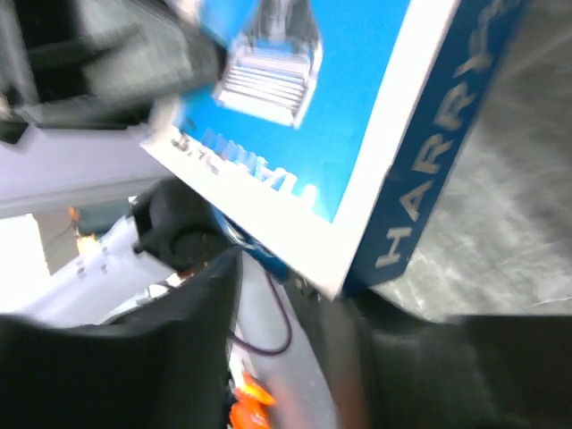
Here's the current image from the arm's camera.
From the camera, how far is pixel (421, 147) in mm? 80 mm
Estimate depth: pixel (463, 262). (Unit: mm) 198 mm
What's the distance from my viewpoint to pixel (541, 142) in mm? 150 mm
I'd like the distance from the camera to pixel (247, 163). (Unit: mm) 110 mm
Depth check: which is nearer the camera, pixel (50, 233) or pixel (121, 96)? Pixel (121, 96)
